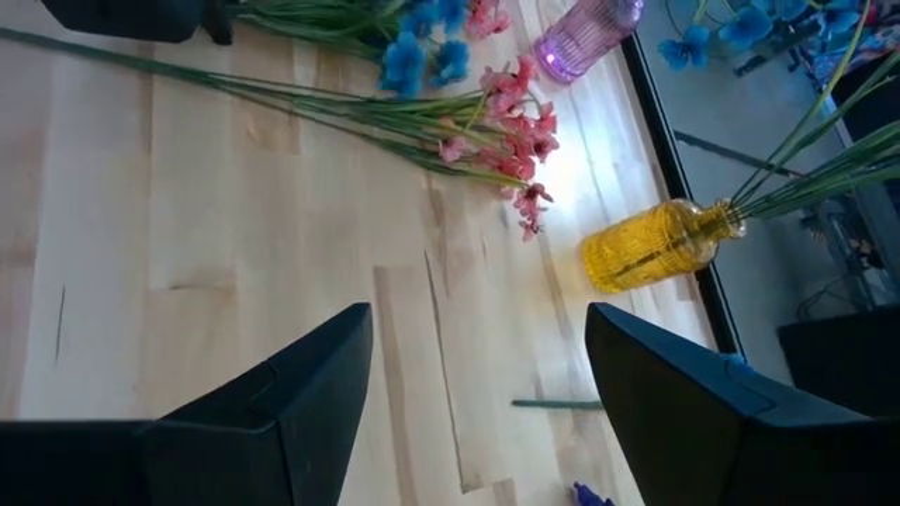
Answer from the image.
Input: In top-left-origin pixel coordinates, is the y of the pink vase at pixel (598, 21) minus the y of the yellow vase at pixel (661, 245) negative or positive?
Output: negative
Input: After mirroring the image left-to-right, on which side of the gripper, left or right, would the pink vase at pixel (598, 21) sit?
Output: left
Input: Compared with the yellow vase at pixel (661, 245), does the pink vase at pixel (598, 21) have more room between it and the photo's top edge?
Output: no
